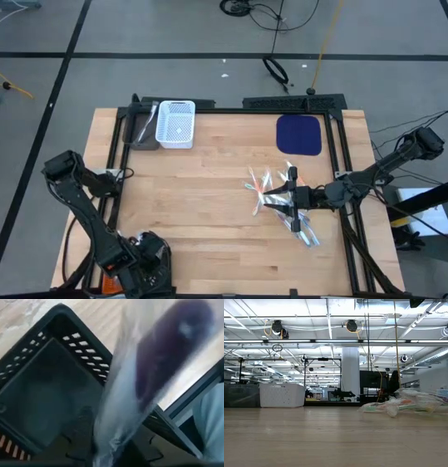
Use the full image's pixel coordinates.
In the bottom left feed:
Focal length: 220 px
(1) Find the distance between the black basket at (29, 398) and the camera. Use centimetres. No need to be exact.
Solution: About 18 centimeters
(2) What's the straight distance from the black basket at (29, 398) over to pixel (15, 372) (centimetres)? No need to be exact.
Solution: About 3 centimeters
(3) please estimate depth for pixel (106, 357)
Use centimetres. No need to be exact.
Solution: About 14 centimeters
(4) So how far is pixel (5, 457) from pixel (25, 376) (centimetres)? No need to be exact.
Solution: About 7 centimeters
(5) Which one is more in the foreground, pixel (139, 308) or pixel (15, 372)?
Solution: Pixel (15, 372)
(6) Checking: how far is pixel (115, 319) from my camera right now (centimetres)? No need to be exact.
Solution: About 20 centimeters
(7) Pixel (11, 405) is how far from the camera (centimetres)? No need to be exact.
Solution: About 17 centimeters
(8) Work out how far pixel (25, 376) is from the camera's viewpoint. Use centimetres. No need to be exact.
Solution: About 18 centimeters
